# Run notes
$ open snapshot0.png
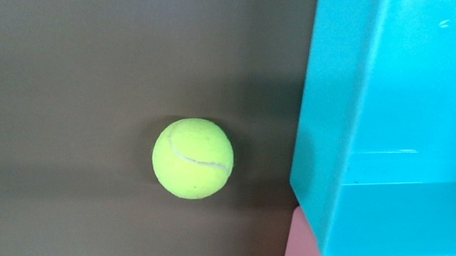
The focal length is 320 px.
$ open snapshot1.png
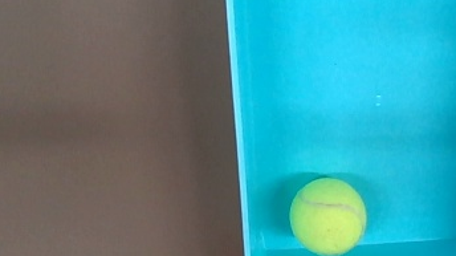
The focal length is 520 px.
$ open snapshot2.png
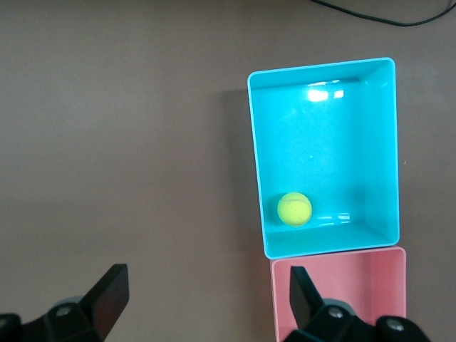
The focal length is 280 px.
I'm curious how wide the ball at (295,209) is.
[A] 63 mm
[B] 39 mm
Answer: A
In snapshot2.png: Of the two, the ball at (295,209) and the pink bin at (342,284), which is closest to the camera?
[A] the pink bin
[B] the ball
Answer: B
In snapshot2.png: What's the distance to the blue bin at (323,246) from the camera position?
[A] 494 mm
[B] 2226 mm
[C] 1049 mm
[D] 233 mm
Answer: A
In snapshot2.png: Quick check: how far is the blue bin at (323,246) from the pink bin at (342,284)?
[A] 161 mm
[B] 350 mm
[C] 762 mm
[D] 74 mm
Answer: A
